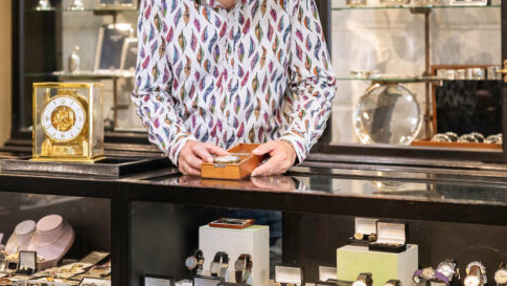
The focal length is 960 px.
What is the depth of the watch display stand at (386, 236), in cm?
181.6
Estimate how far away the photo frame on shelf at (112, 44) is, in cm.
446.5
